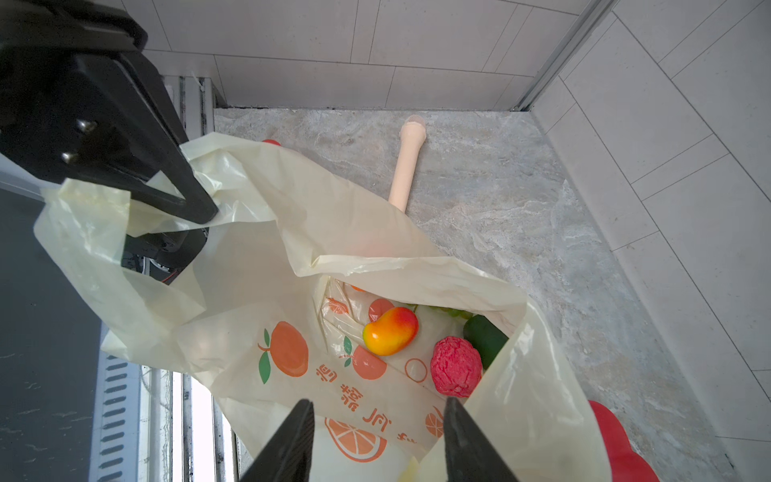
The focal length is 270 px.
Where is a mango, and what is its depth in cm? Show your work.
Pixel: (390, 331)
Opposite edges: (367, 348), (416, 316)
Size in pixels = sqrt((416 - 367)**2 + (348 - 316)**2) = 59 px
True size ~ 7.4 cm
Depth = focal length * true size / size in pixels = 270 * 7.4 / 59 = 33.9 cm
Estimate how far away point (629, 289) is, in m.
0.519
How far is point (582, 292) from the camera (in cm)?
49.1
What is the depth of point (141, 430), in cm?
28.8
